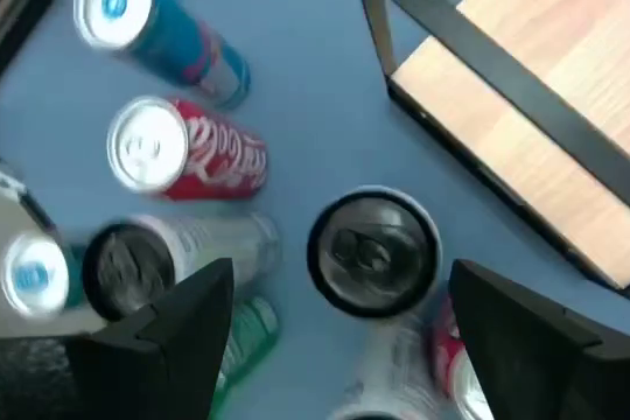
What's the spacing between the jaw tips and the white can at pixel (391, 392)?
about 10.6 cm
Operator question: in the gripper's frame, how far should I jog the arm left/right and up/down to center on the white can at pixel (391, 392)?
2.8 cm to the right; 9.1 cm down
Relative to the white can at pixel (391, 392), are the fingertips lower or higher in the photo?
higher
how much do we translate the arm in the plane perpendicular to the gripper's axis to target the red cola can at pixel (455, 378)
5.8 cm to the right; 8.2 cm down
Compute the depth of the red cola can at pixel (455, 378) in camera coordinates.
about 17.9 cm
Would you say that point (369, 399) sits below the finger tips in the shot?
yes
